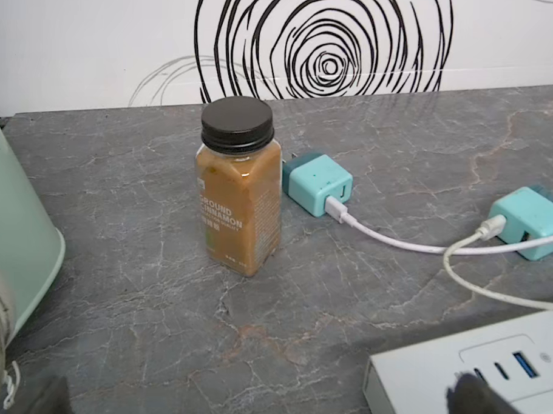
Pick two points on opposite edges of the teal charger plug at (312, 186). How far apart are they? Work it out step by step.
Actual span: about 4.4 cm
Edges: (298, 204), (333, 160)
Apparent span = sqrt((333 - 298)^2 + (204 - 160)^2) = 56 px
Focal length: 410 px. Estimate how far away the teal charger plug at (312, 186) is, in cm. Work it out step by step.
Depth = focal length * actual span / apparent span = 410 * 4.4 / 56 = 32.2 cm
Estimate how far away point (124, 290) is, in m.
0.272
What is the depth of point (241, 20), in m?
0.481
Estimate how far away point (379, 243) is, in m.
0.300
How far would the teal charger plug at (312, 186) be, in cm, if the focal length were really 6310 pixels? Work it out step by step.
Depth = focal length * actual span / apparent span = 6310 * 4.4 / 56 = 495.8 cm
